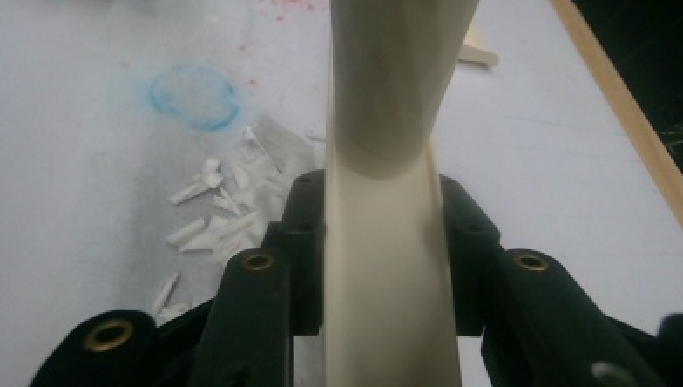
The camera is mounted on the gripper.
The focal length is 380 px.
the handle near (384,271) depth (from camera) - 8.1 centimetres
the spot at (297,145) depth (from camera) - 22.1 centimetres
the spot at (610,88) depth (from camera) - 42.2 centimetres
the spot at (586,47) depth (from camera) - 44.2 centimetres
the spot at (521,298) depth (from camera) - 6.2 centimetres
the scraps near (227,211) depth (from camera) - 18.7 centimetres
